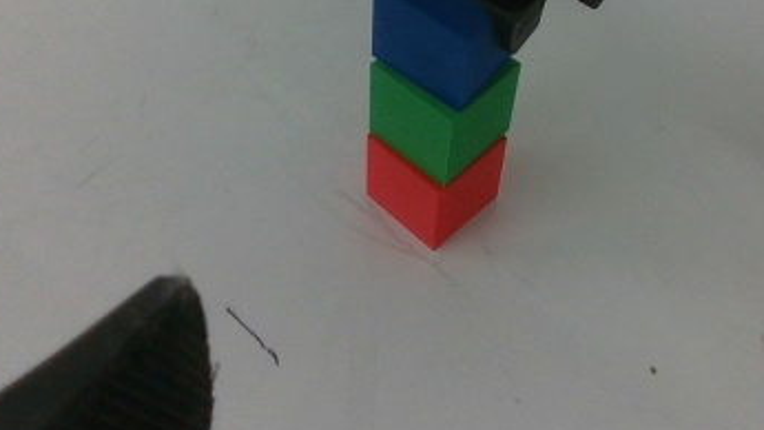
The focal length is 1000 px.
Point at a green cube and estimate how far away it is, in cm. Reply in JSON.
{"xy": [441, 136], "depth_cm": 45.1}
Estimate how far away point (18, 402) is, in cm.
8.6
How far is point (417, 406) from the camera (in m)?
0.448
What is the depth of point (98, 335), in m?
0.098
